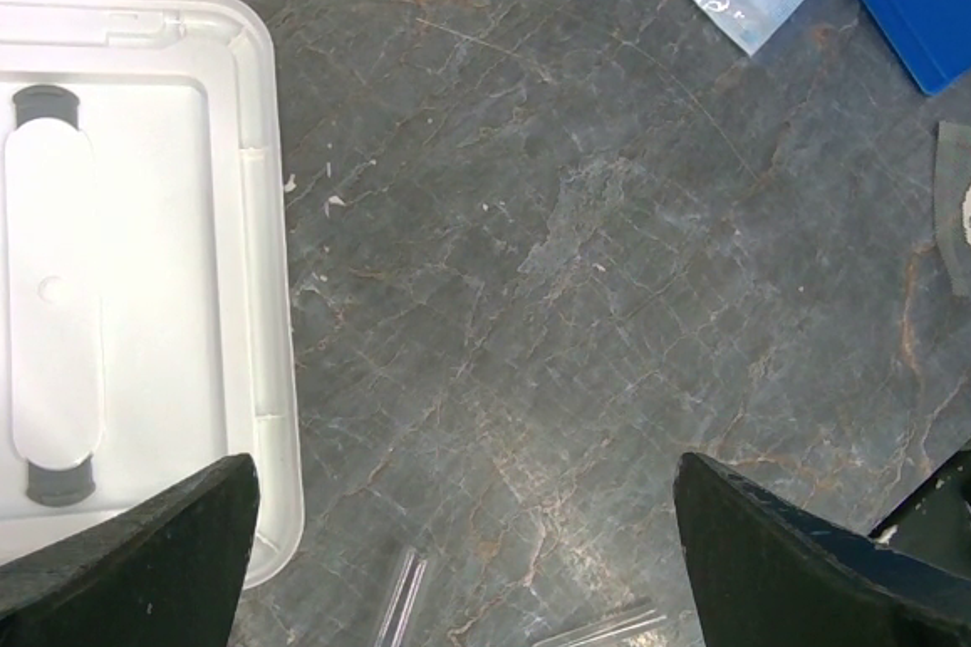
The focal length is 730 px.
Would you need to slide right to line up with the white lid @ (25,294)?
no

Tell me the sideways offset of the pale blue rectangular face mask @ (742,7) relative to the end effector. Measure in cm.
right by 17.2 cm

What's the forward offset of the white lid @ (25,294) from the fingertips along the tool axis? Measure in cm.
16.7 cm

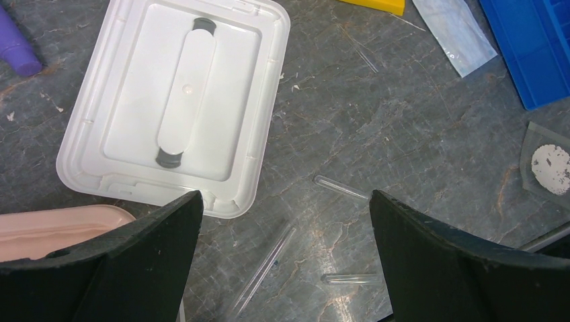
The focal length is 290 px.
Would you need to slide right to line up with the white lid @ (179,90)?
no

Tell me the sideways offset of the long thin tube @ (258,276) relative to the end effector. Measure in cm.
left by 3.6 cm

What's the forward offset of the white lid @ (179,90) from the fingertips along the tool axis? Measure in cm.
21.8 cm

